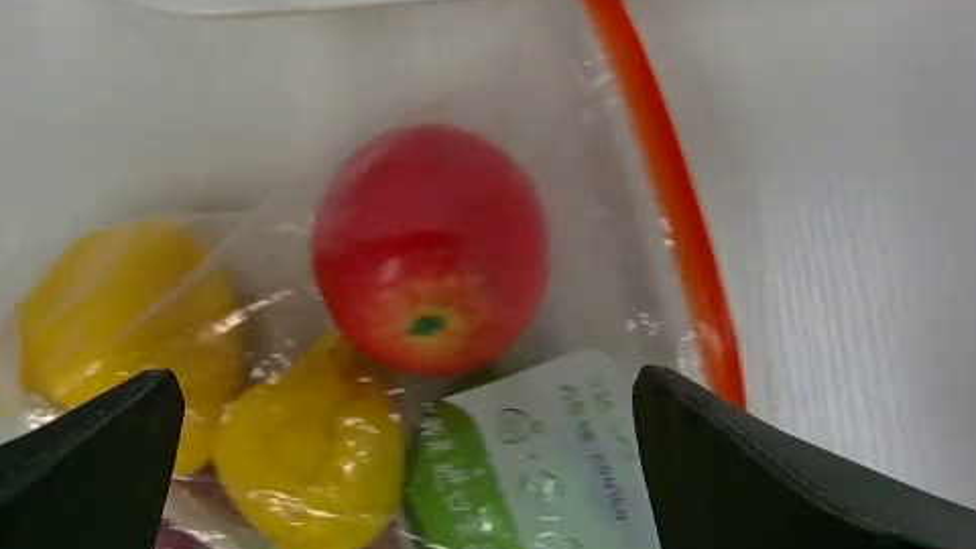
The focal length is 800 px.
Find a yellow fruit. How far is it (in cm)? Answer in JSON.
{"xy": [129, 306], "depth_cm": 26.1}
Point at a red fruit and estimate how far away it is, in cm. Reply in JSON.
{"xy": [432, 224], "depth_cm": 23.3}
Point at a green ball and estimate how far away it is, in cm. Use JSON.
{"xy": [458, 509], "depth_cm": 23.2}
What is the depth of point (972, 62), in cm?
27.0
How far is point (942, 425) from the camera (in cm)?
28.0
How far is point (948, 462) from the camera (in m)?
0.280
